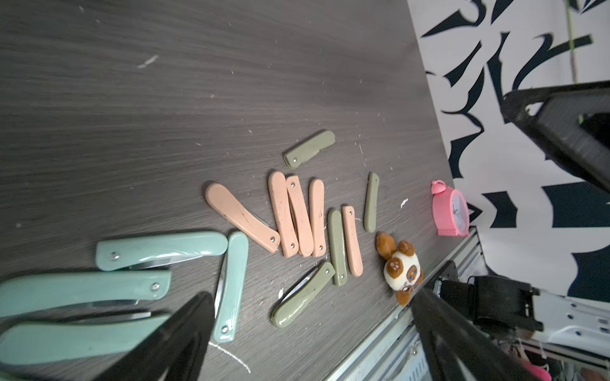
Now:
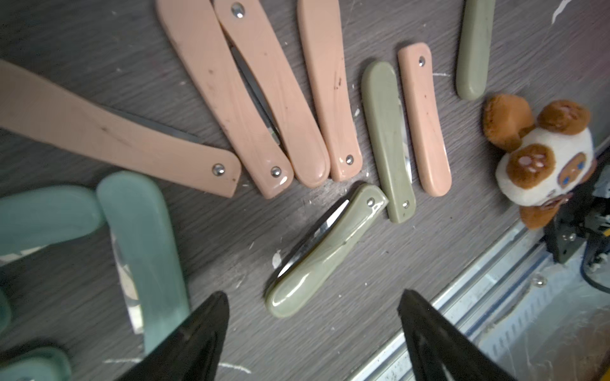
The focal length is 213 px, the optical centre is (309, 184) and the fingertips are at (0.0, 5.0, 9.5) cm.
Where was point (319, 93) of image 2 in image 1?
[313, 217]
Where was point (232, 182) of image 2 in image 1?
[276, 245]
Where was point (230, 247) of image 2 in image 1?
[262, 280]
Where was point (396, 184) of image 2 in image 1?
[338, 264]
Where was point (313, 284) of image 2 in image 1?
[296, 311]
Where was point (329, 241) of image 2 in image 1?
[307, 287]
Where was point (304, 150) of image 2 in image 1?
[305, 238]
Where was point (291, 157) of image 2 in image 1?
[299, 240]
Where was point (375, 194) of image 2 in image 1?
[330, 267]
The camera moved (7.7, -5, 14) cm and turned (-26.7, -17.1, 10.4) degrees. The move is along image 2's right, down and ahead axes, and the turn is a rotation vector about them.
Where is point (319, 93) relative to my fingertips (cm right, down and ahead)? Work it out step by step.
In image 1: (313, 217)
Lens distortion: small
With the camera's turn undone = (313, 217) rotated by (26.7, 17.1, -10.4) degrees = (378, 106)
Parallax in x = 378 - 319 = 59 px
Pixels from centre = 378 - 309 = 69 px
Depth = (focal length × move right - pixels from centre × move ahead) / parallax = (213 × 7.7 - 69 × 14) / 59 = (1640.1 - 966) / 59 = 674.1 / 59 = 11.4 cm
Right of the camera ≈ 0.5 cm
Down from the camera ≈ -4.5 cm
From the fingertips = (right, down, depth) - fingertips = (0.5, -4.5, 11.4) - (0.0, 5.0, 9.5) = (0.5, -9.5, 1.9) cm
If I closed now, would that point be between the fingertips? no
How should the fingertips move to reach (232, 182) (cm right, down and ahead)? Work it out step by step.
In image 1: (276, 245)
Lens distortion: small
With the camera's turn undone = (276, 245) rotated by (26.7, 17.1, -10.4) degrees = (343, 142)
Parallax in x = 343 - 232 = 111 px
Pixels from centre = 343 - 309 = 34 px
Depth = (focal length × move right - pixels from centre × move ahead) / parallax = (213 × 7.7 - 34 × 14) / 111 = (1640.1 - 476) / 111 = 1164.1 / 111 = 10.5 cm
Right of the camera = (x - centre x) × depth / focal length = (232 - 309) × 10.5 / 213 = -3.8 cm
Down from the camera = (y - centre y) × depth / focal length = (182 - 184) × 10.5 / 213 = -0.1 cm
From the fingertips = (right, down, depth) - fingertips = (-3.8, -0.1, 10.5) - (0.0, 5.0, 9.5) = (-3.8, -5.1, 1.0) cm
If I closed now, would that point be between the fingertips? no
